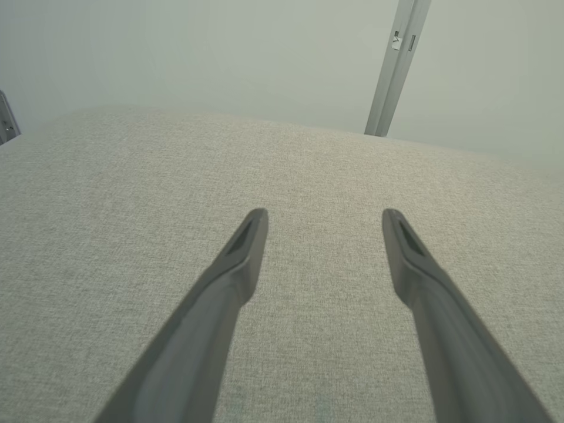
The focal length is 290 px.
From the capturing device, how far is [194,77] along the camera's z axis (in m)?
0.654

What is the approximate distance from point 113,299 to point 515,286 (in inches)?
11.90

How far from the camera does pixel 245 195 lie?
0.914 ft

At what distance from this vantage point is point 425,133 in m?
0.689

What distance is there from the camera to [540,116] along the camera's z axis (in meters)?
0.628

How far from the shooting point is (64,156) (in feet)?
1.018

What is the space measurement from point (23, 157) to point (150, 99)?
0.443 meters

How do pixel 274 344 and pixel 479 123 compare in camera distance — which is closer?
pixel 274 344

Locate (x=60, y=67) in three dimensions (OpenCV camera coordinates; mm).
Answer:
(-493, -320, 667)

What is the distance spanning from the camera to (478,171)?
370mm

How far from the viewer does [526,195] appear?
1.075 ft

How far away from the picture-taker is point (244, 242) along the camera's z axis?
96 mm

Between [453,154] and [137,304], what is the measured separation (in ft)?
1.420

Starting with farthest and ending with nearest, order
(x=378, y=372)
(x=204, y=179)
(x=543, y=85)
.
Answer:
1. (x=543, y=85)
2. (x=204, y=179)
3. (x=378, y=372)

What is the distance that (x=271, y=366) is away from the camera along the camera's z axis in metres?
0.171

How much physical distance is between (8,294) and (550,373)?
357 millimetres

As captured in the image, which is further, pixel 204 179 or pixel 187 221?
pixel 204 179

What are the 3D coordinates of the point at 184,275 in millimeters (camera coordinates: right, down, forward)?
(-67, 45, 211)

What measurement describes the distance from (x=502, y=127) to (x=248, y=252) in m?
0.836

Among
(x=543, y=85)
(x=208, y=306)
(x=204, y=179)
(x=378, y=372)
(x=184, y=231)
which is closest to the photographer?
(x=208, y=306)

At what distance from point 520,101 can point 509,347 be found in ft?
2.314

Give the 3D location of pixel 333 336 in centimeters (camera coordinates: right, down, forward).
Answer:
(3.4, 8.1, 18.4)
